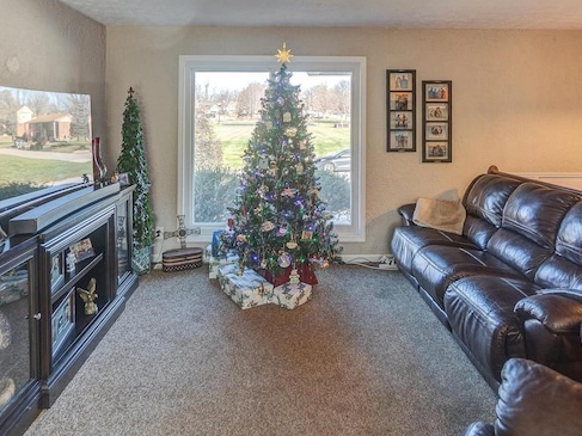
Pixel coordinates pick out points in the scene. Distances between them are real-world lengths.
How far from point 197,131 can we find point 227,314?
7.23ft

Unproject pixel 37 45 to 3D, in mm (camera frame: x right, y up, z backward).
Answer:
(-1874, 1272, -3178)

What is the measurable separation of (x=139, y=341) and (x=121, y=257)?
88cm

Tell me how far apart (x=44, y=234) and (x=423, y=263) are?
8.71ft

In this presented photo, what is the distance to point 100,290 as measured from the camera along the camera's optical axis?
10.3ft

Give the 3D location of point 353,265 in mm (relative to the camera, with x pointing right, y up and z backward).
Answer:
(661, -514, -4753)

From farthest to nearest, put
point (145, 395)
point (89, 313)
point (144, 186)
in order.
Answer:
point (144, 186) → point (89, 313) → point (145, 395)

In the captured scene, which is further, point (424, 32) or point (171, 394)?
point (424, 32)

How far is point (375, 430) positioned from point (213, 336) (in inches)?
53.0

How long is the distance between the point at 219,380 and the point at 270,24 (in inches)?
137

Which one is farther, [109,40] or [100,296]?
[109,40]

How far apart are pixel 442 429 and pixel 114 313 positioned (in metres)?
2.28

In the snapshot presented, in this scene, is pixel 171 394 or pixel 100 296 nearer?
pixel 171 394

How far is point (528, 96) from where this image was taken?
188 inches

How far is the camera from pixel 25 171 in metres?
2.44

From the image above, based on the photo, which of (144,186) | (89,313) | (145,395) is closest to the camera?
(145,395)

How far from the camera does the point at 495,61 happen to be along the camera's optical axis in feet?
15.5

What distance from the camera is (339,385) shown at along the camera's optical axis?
96.6 inches

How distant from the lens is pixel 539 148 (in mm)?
4838

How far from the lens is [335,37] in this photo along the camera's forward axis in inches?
182

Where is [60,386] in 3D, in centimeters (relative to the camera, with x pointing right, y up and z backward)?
(-123, -90, -227)

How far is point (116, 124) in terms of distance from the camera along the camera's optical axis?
4530mm

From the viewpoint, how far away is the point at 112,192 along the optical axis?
333 centimetres
